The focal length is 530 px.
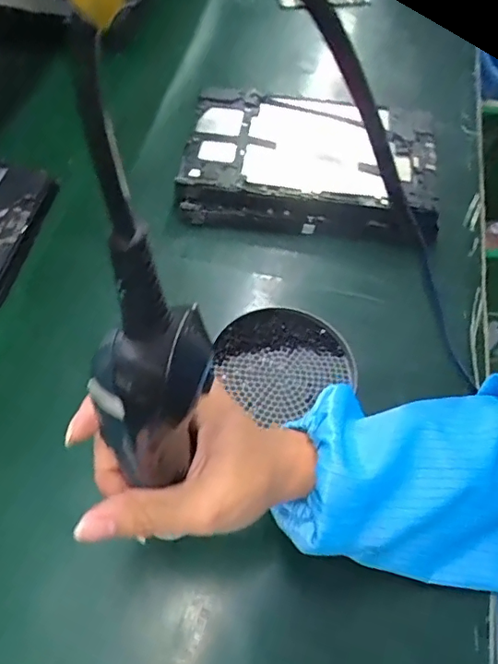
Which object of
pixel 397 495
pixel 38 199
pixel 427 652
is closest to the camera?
pixel 397 495

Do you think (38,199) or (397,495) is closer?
(397,495)

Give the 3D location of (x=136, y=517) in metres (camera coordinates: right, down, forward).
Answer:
(-0.049, 0.081, 0.230)

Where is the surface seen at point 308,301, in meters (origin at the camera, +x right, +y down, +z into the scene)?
(0.050, -0.026, 0.440)

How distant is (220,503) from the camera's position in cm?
24.2

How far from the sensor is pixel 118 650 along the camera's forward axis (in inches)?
16.33

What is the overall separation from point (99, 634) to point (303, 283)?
0.330 m

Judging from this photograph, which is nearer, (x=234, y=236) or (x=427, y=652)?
(x=427, y=652)

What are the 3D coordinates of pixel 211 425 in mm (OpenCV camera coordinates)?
(-18, 44, 249)

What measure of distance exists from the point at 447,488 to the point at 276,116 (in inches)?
15.05

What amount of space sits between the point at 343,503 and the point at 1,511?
0.951ft

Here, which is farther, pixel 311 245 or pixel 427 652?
pixel 311 245

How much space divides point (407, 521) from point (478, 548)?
74 mm

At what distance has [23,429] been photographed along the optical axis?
42.8 centimetres

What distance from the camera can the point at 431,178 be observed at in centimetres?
48.1

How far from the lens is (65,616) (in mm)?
415

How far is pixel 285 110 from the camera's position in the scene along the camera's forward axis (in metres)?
0.500

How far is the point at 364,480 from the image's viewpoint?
27.2cm

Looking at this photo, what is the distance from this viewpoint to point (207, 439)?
9.73 inches

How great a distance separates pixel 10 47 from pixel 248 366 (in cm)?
49.6

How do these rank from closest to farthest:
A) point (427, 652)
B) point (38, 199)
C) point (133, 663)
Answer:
1. point (427, 652)
2. point (133, 663)
3. point (38, 199)

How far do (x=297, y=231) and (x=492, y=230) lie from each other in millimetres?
478

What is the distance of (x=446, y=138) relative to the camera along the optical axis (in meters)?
0.518
